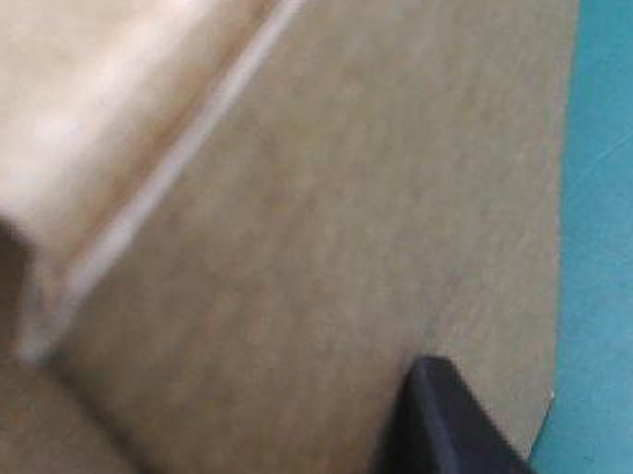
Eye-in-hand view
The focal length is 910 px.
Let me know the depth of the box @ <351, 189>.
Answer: About 7.9 centimetres.
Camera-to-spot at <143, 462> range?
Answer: About 6.2 centimetres.
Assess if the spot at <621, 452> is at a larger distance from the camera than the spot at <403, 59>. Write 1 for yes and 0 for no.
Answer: 1
